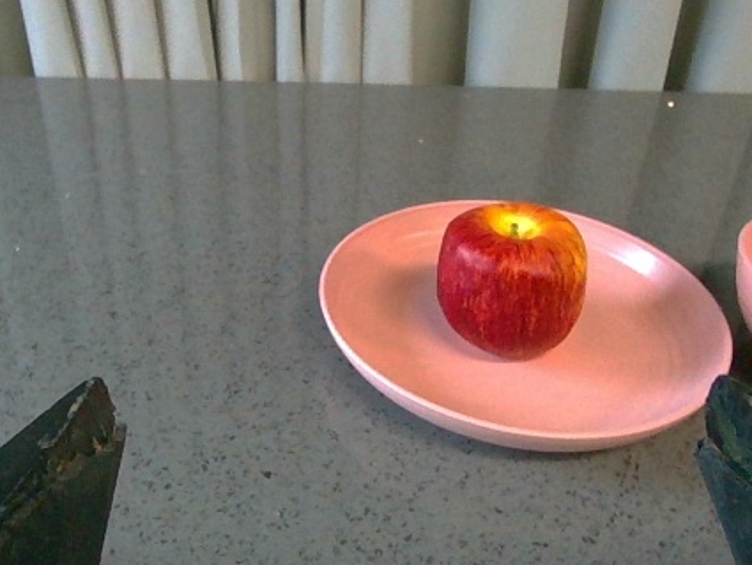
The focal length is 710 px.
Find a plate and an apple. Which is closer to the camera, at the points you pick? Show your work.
Plate: pixel (646, 348), depth ≈ 34.6 cm
Apple: pixel (514, 255), depth ≈ 30.4 cm
Depths: 30.4 < 34.6
Closer to the camera: apple
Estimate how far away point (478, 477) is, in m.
0.279
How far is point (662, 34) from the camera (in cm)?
69.5
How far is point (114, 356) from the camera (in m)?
0.342
